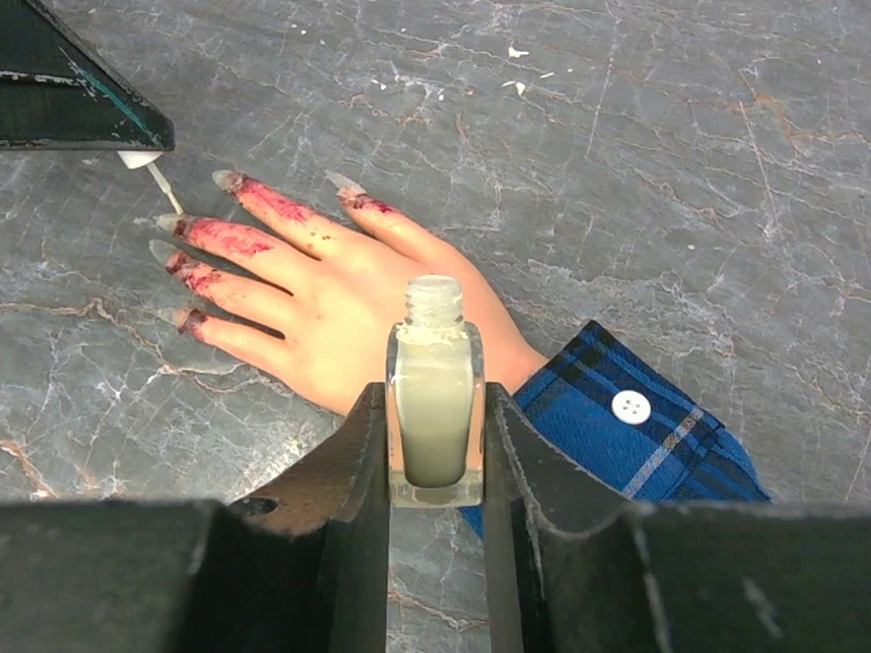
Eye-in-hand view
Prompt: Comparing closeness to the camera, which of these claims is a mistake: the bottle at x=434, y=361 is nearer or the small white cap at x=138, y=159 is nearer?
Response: The small white cap is nearer

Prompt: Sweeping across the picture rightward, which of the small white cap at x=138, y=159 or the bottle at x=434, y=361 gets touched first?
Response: The small white cap

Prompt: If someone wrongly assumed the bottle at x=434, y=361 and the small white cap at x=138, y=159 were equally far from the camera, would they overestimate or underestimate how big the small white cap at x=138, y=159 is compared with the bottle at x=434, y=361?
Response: Underestimate

